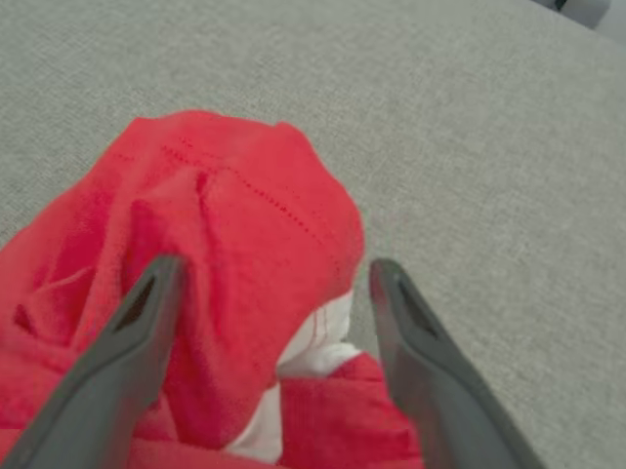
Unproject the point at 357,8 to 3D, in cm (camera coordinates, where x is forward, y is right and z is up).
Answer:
(25.4, 2.3, 12.0)

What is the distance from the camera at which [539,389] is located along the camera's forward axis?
166 mm

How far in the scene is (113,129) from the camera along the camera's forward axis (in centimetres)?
19.7

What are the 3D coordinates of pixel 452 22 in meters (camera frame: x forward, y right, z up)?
(0.259, 0.074, 0.113)

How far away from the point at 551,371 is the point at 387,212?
8.2 centimetres

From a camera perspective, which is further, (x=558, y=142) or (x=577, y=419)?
(x=558, y=142)

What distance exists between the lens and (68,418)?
0.07m

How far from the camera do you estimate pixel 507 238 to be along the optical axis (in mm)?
193

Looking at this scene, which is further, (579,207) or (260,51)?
(260,51)

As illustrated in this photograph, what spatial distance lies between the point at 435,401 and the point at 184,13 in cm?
22.8

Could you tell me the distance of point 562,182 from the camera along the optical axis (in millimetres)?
210

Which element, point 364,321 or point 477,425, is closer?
point 477,425

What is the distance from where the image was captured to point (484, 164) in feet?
0.69

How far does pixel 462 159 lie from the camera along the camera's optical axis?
20.9cm

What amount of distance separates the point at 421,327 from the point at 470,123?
6.20 inches

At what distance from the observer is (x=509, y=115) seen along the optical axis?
22.7cm

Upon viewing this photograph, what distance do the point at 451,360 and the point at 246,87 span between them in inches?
6.67
